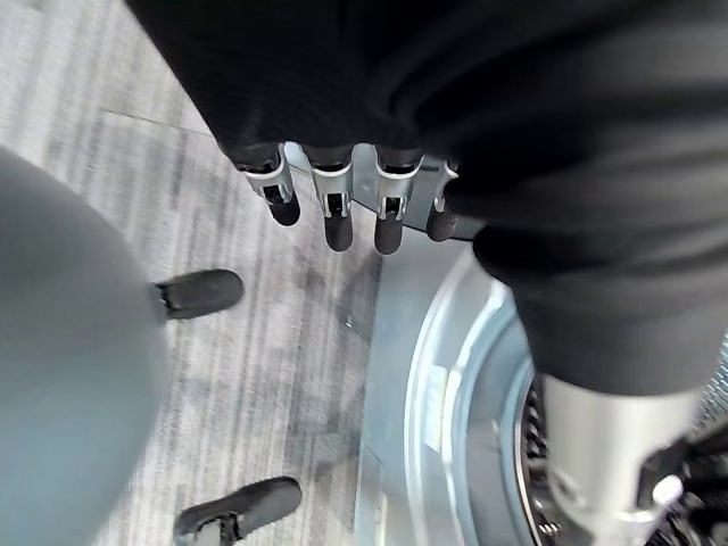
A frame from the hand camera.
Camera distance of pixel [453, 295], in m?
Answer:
approximately 0.39 m
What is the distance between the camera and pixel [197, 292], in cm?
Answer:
approximately 50 cm
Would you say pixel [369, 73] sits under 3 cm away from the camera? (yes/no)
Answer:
no
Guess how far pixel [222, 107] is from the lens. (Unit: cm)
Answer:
approximately 8 cm
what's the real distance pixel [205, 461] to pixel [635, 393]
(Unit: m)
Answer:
approximately 0.61 m
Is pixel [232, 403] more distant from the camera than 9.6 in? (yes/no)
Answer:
yes
